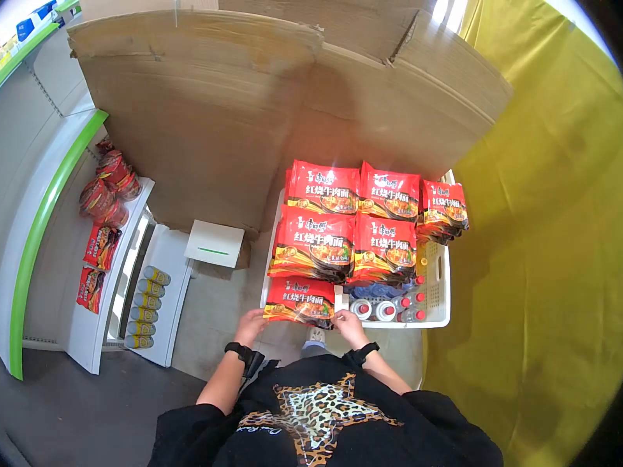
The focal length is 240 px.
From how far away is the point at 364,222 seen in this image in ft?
1.76

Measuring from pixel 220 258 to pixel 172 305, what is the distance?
0.44 metres

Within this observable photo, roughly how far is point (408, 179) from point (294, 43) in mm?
441

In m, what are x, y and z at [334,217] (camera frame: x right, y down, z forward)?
(0.052, -0.036, 0.540)

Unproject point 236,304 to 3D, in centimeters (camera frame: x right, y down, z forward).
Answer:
(-43.6, 42.2, 131.0)

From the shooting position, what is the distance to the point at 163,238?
1.28m

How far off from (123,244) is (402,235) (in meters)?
0.94

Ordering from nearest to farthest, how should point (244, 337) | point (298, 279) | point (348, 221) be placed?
1. point (244, 337)
2. point (348, 221)
3. point (298, 279)

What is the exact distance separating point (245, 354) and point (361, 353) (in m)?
0.26

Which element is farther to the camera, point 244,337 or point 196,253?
point 196,253

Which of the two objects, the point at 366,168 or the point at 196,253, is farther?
the point at 196,253

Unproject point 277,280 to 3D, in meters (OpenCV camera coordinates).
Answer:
(-0.093, 0.130, 0.647)

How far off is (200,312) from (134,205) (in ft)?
2.42

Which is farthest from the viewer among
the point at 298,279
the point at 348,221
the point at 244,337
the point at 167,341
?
the point at 167,341

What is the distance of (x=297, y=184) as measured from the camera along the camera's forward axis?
1.874 ft

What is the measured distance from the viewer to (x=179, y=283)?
119.5 centimetres

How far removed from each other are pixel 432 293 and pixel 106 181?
3.958 ft

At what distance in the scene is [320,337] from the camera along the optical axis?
4.106 feet

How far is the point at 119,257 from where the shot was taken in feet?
2.22

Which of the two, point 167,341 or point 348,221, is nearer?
point 348,221

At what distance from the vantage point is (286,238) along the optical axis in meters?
0.52

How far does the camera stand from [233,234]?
1142 millimetres

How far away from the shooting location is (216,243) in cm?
113.3
